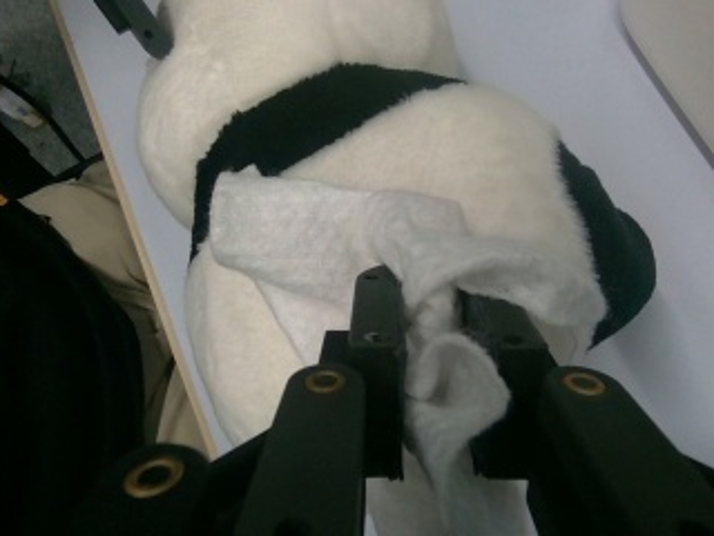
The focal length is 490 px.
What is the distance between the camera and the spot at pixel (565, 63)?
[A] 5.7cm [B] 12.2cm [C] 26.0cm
C
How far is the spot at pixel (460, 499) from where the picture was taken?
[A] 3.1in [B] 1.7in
A
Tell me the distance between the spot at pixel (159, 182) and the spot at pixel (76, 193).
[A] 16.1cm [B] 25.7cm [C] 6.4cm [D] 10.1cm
B
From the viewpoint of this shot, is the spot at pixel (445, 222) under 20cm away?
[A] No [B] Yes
B
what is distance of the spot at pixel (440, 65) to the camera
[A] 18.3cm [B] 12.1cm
A
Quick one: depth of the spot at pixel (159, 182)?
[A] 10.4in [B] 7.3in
B
